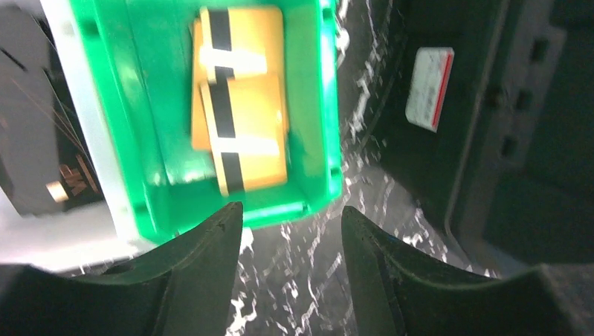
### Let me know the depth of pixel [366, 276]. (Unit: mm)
I'd say 96 mm.

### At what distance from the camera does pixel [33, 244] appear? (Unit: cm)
It's about 20.5 cm away.

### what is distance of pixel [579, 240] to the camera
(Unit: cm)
I'd say 14.2 cm.

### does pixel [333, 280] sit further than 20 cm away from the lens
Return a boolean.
True

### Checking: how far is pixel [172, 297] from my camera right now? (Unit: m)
Roughly 0.065 m from the viewpoint.

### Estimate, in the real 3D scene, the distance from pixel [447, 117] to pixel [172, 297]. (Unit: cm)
approx 19.5 cm

